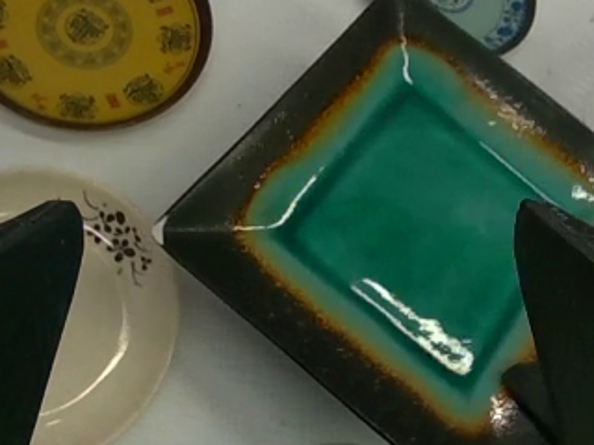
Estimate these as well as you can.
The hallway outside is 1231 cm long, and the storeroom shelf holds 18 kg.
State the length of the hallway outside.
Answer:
The hallway outside is 1231 cm long.
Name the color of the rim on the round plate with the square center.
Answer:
The plate with the dark rim is square, not round.
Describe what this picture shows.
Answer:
A square green plate with a dark, brown-edged rim lies on a white surface among several round dishes, with dark gripper fingers at the sides.
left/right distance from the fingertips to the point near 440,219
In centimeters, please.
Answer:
Right by 6.6 cm.
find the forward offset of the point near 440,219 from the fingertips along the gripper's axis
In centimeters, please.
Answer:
Approx. 12.0 cm.
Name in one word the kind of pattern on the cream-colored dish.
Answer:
Floral
